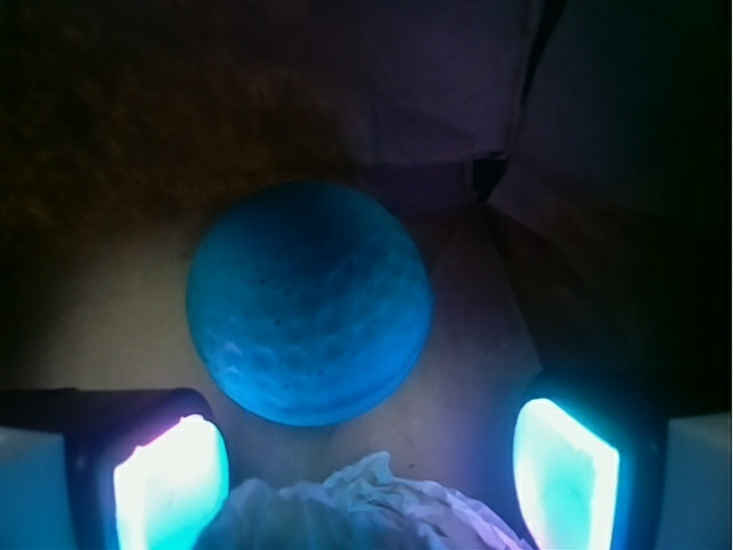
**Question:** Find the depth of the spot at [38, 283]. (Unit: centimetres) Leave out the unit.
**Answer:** 8.3

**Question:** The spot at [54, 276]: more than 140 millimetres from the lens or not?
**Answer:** No

